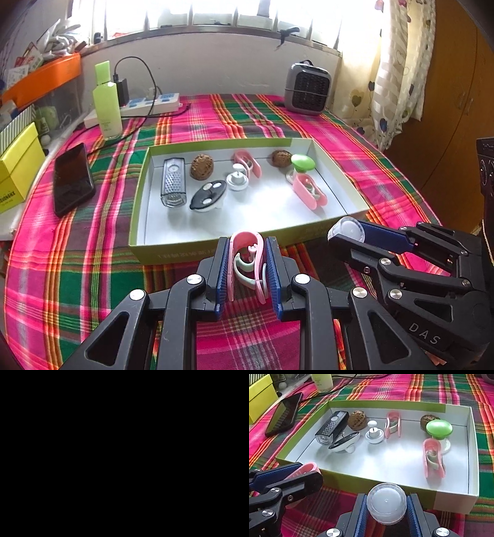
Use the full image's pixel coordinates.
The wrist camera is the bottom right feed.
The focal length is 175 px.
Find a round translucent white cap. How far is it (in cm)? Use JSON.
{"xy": [385, 502], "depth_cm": 11.4}
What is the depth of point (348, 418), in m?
0.28
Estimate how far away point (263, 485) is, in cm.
12.3
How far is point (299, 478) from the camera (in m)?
0.12
